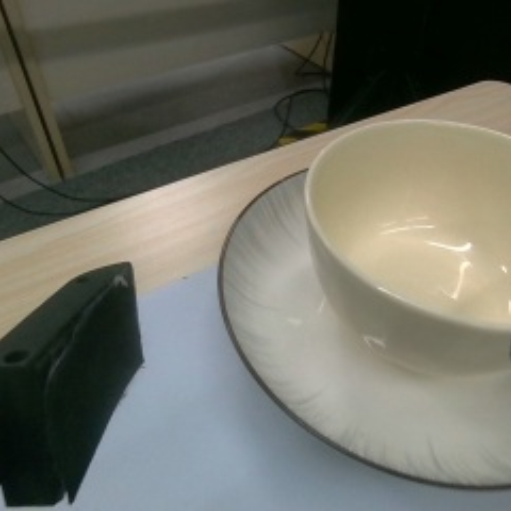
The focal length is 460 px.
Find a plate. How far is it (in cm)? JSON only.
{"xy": [452, 431], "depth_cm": 18.2}
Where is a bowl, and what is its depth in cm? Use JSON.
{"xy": [443, 203], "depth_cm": 23.0}
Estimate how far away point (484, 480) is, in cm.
15.0
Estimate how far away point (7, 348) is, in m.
0.064
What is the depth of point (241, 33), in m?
1.373
